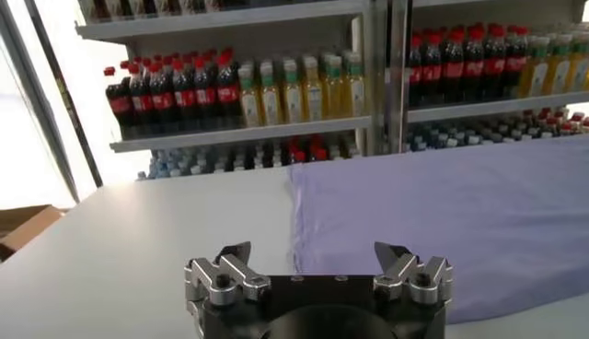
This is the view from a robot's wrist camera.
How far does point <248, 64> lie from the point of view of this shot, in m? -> Roughly 1.03 m
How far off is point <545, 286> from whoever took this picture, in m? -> Roughly 0.25 m
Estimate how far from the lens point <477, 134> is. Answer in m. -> Roughly 1.22 m
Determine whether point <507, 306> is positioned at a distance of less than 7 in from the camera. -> Nope
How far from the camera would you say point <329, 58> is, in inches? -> Roughly 39 in
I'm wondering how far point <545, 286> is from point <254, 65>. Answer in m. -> Roughly 1.02 m
